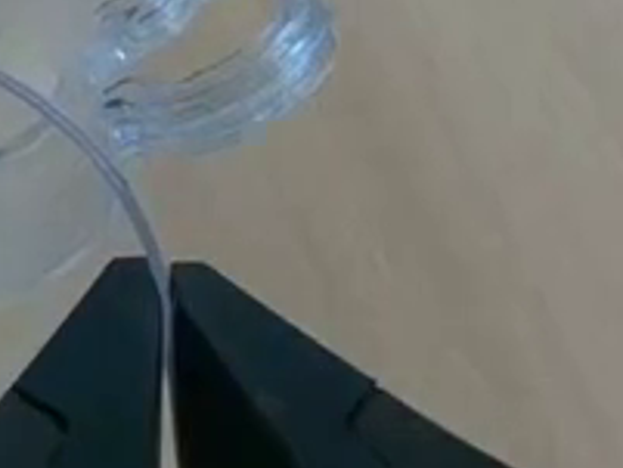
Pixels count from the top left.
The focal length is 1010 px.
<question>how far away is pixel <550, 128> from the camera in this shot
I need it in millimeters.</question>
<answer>Depth: 222 millimetres.</answer>
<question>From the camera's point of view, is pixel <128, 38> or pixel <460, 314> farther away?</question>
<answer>Farther: pixel <460, 314></answer>
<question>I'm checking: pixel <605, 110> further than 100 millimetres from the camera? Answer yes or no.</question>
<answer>yes</answer>
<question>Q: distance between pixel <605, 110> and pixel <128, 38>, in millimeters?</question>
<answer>approx 102 millimetres</answer>
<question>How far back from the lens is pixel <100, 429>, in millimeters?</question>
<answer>Pixel <100, 429> sits about 68 millimetres away.</answer>
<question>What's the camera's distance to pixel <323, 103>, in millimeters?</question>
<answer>Its depth is about 215 millimetres.</answer>
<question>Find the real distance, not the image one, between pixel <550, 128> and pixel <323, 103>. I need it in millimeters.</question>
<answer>The distance is about 47 millimetres.</answer>
